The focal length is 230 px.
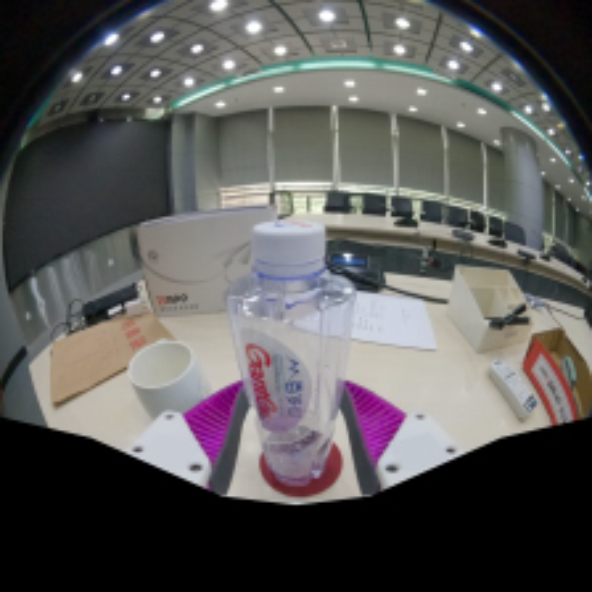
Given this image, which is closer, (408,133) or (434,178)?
(408,133)

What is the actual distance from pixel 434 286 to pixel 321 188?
180.15 inches

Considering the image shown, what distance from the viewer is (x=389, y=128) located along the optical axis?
371.8 cm

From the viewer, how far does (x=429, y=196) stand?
425.2cm

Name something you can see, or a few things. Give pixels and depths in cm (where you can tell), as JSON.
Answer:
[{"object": "wooden table", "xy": [107, 397]}, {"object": "clear plastic water bottle", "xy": [292, 331]}, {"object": "white box", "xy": [199, 260], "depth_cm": 44.2}, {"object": "white cup", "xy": [165, 376], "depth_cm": 24.9}, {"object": "red package", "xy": [561, 371]}, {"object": "open cardboard box", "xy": [490, 305], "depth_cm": 39.3}]

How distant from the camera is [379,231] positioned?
157.2 centimetres

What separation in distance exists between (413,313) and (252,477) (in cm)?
46.0

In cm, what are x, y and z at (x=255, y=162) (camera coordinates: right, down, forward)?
(-93.6, -292.3, 444.7)

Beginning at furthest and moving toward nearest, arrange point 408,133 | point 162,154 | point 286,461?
point 408,133 > point 162,154 > point 286,461

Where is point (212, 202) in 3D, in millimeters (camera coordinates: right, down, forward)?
(-1830, -2003, 4479)

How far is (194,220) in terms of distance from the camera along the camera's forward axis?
40.1 cm

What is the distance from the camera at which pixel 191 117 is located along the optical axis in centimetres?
324.9

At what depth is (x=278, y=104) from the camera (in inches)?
140.00

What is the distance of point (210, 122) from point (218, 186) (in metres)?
1.589

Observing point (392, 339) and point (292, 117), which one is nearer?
point (392, 339)

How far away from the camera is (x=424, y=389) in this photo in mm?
285

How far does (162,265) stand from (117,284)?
3639mm

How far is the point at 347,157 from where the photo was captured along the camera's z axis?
4.214m
